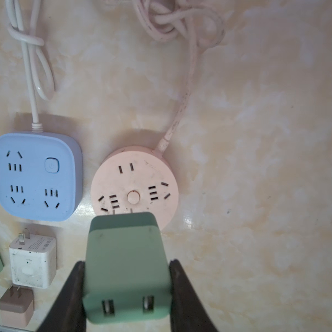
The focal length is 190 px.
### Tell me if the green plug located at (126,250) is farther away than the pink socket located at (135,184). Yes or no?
No.

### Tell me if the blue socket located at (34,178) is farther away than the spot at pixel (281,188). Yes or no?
No.

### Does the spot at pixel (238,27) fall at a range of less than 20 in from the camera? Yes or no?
Yes.

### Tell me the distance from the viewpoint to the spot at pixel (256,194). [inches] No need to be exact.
10 in.

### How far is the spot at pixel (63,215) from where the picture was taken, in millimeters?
200 mm.

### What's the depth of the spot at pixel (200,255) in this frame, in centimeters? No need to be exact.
27 cm.

